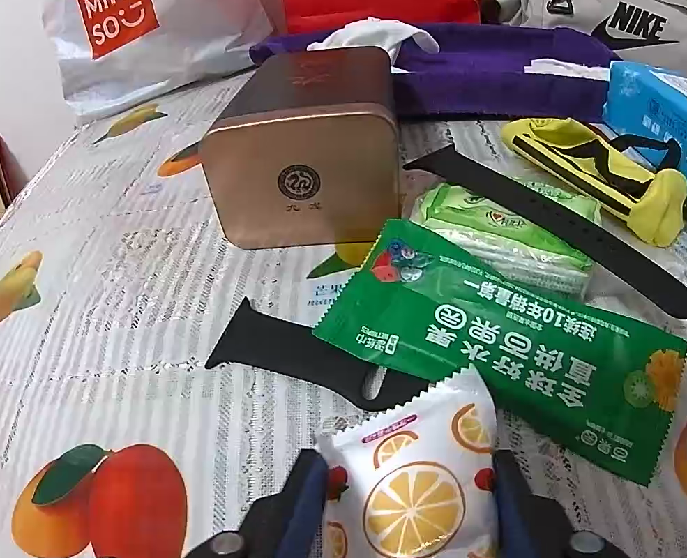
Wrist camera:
Q1. Between the point at 523,222 and the point at 121,535, which is at greater depth?
A) the point at 121,535 B) the point at 523,222
A1. B

Q2. If I drew a straight line from the point at 523,222 to the point at 411,319, how long would it be?
A) 0.03m B) 0.06m
A2. B

Q3. Measure how far the point at 121,535 and the point at 348,217 are from each other.
A) 0.27m B) 0.05m C) 0.15m D) 0.09m
A3. C

Q4. how far is it the point at 674,134 to the point at 413,18
A) 0.23m B) 0.15m C) 0.10m D) 0.33m
A4. D

Q5. What is the depth value of the point at 348,217?
A) 0.19m B) 0.66m C) 1.25m D) 0.35m
A5. A

Q6. How far does the point at 674,134 lie from the point of view of this shot?
A) 0.21m B) 0.13m C) 0.08m D) 0.32m
A6. A

Q7. What distance separates the point at 138,281 from the camera?
A) 0.12m B) 0.19m
A7. B

